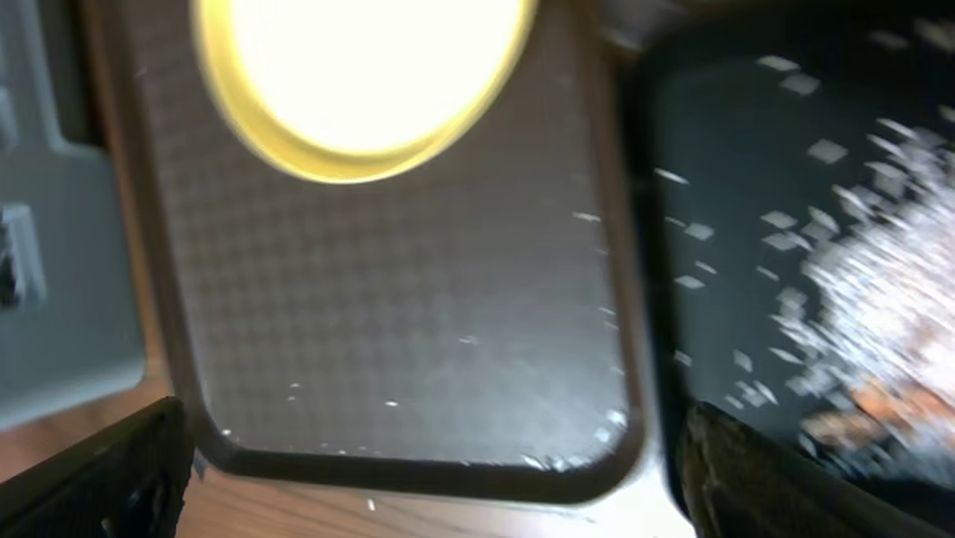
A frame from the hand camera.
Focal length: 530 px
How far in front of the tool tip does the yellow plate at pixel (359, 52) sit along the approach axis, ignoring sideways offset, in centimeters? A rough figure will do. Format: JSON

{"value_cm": 22}

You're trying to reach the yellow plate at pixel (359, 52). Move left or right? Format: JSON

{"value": "left"}

